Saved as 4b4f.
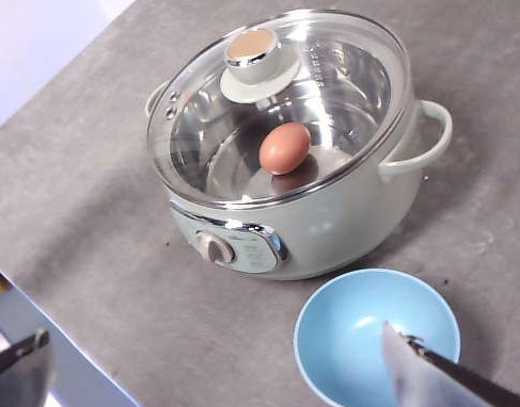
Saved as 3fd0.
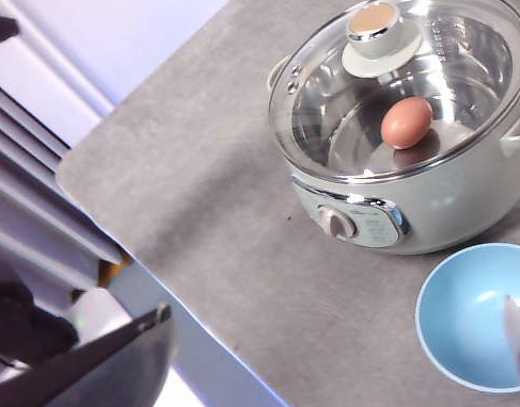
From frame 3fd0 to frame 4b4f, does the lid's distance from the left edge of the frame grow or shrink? shrink
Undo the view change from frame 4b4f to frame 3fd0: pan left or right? right
